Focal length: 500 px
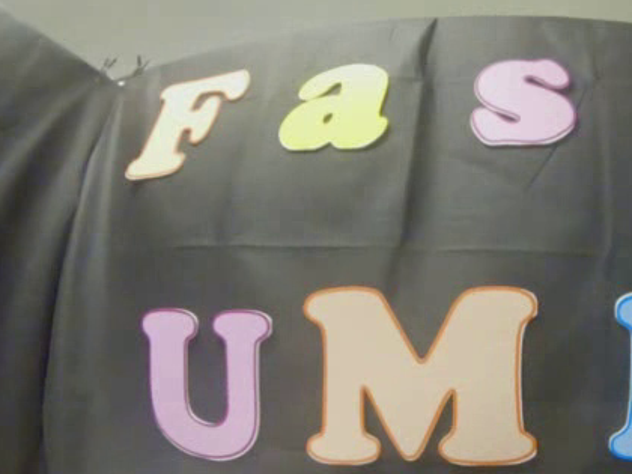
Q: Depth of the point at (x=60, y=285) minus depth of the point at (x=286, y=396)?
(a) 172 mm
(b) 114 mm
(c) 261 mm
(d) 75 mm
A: (c)
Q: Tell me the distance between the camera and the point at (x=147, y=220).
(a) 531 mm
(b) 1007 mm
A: (b)
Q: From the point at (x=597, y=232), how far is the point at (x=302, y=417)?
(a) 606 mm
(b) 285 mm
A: (a)
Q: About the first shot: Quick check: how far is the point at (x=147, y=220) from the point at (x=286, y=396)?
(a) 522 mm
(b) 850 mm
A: (a)
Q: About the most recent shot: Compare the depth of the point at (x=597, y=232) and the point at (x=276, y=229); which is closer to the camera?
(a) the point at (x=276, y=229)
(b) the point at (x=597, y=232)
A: (b)
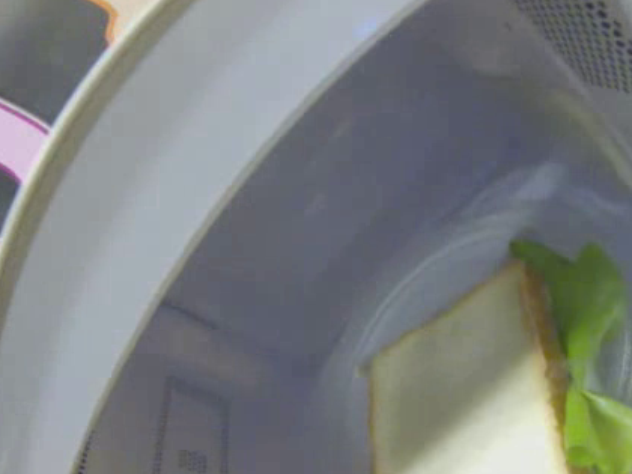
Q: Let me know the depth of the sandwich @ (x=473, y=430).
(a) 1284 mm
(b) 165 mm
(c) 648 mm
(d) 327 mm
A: (b)
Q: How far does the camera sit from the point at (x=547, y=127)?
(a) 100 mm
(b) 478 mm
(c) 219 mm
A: (c)
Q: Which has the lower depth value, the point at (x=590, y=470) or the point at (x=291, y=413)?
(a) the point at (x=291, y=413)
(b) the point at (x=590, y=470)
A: (b)
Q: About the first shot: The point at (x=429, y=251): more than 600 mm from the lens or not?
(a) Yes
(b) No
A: (a)
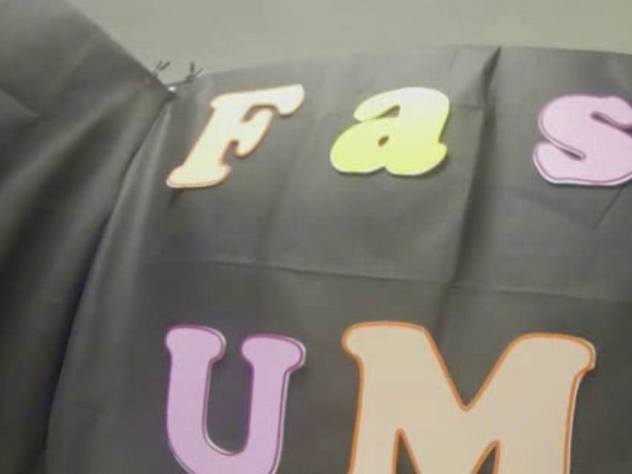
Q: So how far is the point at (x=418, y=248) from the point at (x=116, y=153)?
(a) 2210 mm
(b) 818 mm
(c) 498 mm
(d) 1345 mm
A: (b)
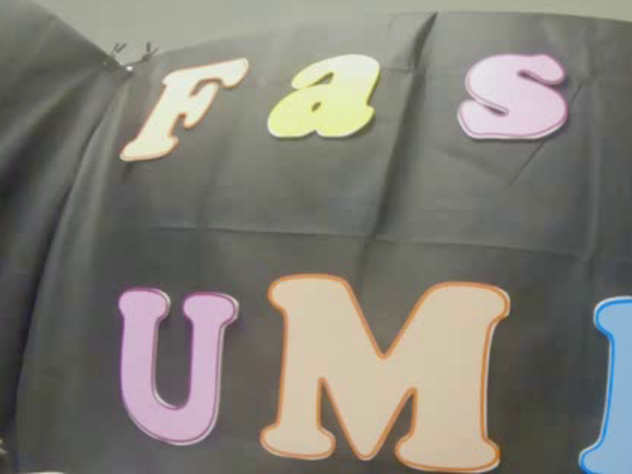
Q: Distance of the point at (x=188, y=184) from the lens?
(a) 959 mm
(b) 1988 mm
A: (a)
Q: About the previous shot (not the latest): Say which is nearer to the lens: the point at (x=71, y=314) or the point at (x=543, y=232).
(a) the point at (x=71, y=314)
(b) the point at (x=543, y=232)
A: (b)
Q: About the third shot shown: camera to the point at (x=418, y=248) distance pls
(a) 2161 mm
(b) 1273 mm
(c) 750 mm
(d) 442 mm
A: (c)
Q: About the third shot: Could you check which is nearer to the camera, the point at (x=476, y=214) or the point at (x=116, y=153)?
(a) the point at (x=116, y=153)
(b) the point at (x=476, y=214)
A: (b)
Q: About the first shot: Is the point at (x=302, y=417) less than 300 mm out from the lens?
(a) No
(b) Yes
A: (a)
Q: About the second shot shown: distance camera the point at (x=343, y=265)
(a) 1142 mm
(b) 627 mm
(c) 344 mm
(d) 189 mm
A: (c)
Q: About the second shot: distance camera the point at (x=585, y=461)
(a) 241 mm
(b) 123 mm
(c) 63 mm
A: (b)
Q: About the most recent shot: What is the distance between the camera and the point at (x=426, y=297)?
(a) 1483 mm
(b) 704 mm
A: (b)
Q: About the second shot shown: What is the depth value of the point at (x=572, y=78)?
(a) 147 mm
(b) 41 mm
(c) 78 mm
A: (a)
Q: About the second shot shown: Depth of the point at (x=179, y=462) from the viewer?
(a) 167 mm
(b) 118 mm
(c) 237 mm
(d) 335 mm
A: (c)
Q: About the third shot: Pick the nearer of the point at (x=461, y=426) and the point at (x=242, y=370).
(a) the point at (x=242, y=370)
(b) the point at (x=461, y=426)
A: (b)
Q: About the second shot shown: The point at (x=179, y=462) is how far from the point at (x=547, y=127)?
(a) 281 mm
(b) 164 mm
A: (a)
